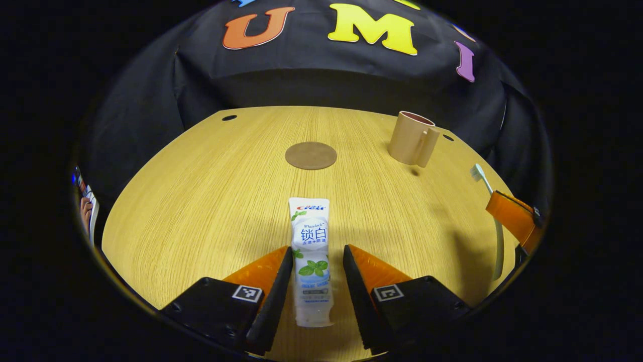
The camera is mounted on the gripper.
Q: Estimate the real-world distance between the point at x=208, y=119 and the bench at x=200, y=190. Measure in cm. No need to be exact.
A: 44 cm
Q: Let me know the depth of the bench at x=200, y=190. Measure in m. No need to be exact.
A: Roughly 0.20 m from the viewpoint.
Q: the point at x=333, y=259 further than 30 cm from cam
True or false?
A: False
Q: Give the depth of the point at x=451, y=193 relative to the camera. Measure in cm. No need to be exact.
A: It's 23 cm away.
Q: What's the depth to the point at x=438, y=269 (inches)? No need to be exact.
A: 5 in.
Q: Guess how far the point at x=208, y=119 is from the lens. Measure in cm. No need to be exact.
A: 44 cm, roughly.
